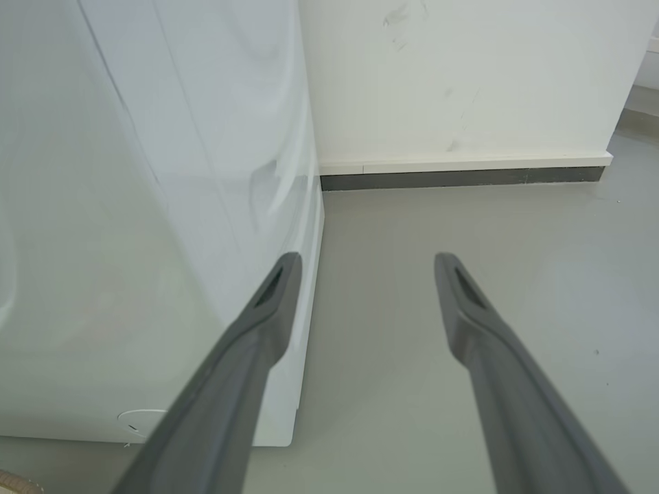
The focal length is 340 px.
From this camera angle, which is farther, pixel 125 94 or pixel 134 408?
pixel 134 408

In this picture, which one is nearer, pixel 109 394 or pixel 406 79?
pixel 109 394

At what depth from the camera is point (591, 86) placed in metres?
0.656

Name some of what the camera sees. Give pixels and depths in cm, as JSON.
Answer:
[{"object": "dark baseboard", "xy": [460, 178], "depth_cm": 81.5}]

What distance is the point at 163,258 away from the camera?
7.93 inches

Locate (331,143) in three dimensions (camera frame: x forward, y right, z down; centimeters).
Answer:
(80.2, 0.6, -24.6)

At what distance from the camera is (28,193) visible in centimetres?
17.6

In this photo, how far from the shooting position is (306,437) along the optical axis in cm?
44.0

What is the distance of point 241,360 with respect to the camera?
75 millimetres

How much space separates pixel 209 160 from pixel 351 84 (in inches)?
22.98

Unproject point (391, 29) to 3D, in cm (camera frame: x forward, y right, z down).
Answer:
(63.8, 11.9, -42.1)

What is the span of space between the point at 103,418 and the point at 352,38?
2.352ft

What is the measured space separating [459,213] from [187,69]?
0.675m

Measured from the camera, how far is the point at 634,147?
881 mm

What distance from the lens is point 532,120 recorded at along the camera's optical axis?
713 millimetres

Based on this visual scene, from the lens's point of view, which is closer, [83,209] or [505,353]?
[505,353]

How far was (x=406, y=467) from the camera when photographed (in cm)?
39.7

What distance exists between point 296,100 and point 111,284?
15.73 inches
